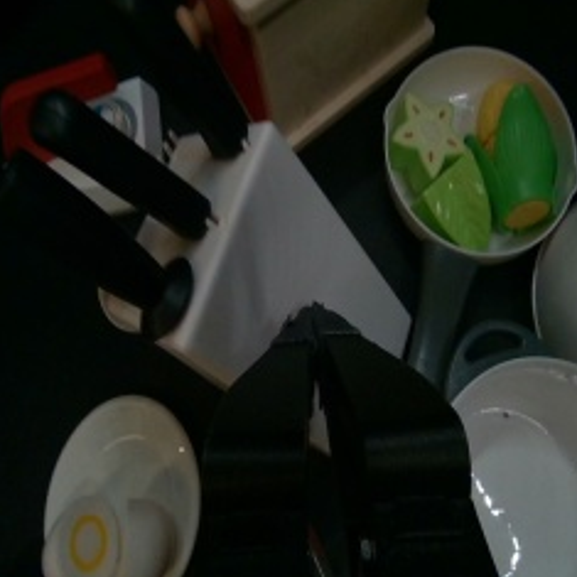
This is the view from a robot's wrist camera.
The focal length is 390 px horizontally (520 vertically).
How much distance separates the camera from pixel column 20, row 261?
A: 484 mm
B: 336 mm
B
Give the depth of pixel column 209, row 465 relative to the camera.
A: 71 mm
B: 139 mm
A
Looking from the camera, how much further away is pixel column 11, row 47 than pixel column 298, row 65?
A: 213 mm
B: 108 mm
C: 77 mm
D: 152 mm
D
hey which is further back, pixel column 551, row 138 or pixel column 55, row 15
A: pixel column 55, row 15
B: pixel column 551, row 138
A
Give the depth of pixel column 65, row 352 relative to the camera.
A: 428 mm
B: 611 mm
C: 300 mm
C
